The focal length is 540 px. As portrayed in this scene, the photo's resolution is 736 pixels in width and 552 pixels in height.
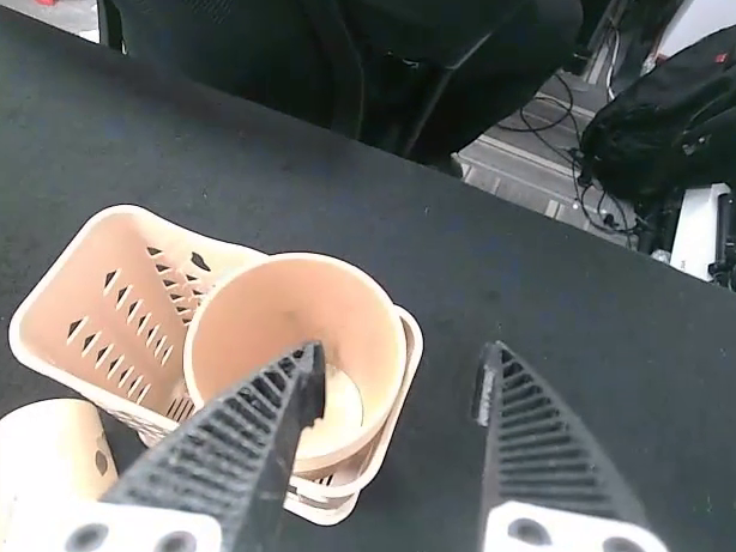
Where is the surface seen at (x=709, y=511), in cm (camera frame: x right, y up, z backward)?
(20.8, -14.4, -33.8)

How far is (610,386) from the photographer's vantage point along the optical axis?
36.7 cm

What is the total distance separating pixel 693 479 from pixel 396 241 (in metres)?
0.24

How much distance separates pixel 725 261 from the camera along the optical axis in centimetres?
79.4

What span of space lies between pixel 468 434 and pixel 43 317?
0.25 meters

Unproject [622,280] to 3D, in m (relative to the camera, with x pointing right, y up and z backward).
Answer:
(0.185, -0.003, -0.400)

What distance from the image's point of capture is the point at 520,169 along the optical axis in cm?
108.1

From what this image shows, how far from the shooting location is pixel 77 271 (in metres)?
0.22

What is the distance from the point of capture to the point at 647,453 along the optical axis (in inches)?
13.79

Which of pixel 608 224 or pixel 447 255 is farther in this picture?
pixel 608 224

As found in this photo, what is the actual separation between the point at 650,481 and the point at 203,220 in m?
0.34

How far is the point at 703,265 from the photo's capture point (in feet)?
2.69

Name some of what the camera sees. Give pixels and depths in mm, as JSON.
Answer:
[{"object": "black bag", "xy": [664, 119], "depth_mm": 880}]

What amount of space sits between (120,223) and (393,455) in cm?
21.0

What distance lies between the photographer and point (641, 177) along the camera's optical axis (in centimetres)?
96.7

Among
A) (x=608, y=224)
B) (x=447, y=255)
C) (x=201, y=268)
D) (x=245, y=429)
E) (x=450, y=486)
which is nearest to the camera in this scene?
(x=245, y=429)

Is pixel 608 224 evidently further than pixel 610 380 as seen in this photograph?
Yes

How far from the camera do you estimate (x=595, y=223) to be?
1.04 meters
